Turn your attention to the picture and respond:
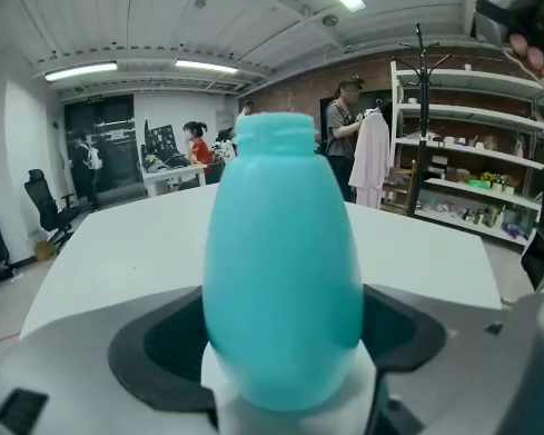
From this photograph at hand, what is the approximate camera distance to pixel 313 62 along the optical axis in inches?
100.54

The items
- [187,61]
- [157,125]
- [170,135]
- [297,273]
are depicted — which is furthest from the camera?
[157,125]

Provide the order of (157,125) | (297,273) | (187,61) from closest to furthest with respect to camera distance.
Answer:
(297,273) → (187,61) → (157,125)

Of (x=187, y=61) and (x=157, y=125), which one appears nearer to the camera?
(x=187, y=61)

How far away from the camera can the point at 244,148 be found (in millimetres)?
71

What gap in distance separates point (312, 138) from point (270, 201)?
0.114ft

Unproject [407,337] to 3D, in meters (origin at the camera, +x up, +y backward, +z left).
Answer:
(-0.053, -0.050, -0.056)

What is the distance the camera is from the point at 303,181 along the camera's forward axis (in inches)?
2.52

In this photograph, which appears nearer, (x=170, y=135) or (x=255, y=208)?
(x=255, y=208)

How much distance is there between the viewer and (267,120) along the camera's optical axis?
0.208 ft

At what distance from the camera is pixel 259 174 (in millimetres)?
65

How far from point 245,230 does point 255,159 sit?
0.030 metres

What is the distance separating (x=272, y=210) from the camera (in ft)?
0.206

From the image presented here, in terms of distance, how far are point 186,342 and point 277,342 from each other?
0.045m

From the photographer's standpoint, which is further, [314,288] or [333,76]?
[333,76]

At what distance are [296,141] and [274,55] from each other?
4234 millimetres

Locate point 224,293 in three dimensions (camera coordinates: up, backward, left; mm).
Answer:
(-33, -70, 21)

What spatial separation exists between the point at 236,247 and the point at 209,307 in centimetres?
3.9

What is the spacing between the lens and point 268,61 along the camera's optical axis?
2.901m

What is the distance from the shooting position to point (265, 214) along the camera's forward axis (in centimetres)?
6.3

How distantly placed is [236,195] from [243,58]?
429.3cm

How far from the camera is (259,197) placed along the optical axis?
0.064 meters

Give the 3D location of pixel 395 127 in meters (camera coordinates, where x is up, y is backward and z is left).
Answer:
(1.127, -1.614, -1.548)
